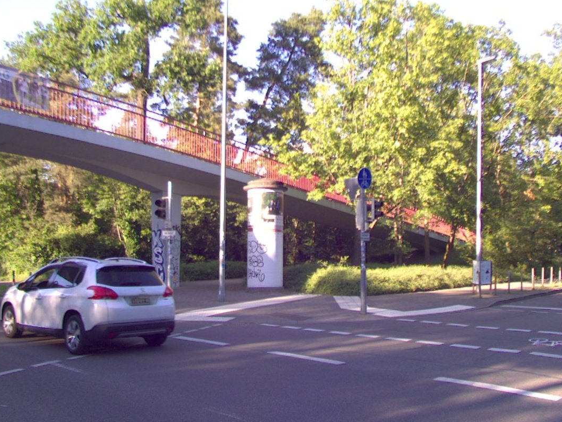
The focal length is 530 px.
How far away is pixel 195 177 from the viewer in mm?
21681

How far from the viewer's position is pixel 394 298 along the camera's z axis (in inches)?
722

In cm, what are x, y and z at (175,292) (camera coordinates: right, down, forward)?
(-151, 113, 750)

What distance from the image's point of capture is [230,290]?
21.0 meters

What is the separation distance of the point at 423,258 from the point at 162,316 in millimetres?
35645

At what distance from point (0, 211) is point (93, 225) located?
17.5ft

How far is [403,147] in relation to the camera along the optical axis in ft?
74.1

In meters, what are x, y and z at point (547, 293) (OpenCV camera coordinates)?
(11.06, 3.31, 21.86)

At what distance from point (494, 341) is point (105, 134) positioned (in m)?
13.7

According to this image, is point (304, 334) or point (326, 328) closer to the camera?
point (304, 334)

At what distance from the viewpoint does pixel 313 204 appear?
26594mm

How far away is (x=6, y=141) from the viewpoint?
16527 millimetres

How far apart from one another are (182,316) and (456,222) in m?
21.1

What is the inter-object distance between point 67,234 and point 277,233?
1461 cm

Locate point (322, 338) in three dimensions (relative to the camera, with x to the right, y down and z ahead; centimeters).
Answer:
(86, 255, 1075)

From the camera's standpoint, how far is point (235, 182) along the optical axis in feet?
74.4

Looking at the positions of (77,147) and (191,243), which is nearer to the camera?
(77,147)

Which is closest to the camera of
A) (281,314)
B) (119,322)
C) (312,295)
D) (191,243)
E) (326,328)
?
(119,322)

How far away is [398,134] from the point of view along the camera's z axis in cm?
2100

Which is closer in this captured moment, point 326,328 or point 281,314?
point 326,328

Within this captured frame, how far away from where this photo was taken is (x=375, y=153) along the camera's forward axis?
2008 cm

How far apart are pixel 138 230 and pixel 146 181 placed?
1041 cm

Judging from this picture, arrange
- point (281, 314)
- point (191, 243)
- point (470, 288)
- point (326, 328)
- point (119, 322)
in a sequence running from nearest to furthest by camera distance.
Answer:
point (119, 322), point (326, 328), point (281, 314), point (470, 288), point (191, 243)
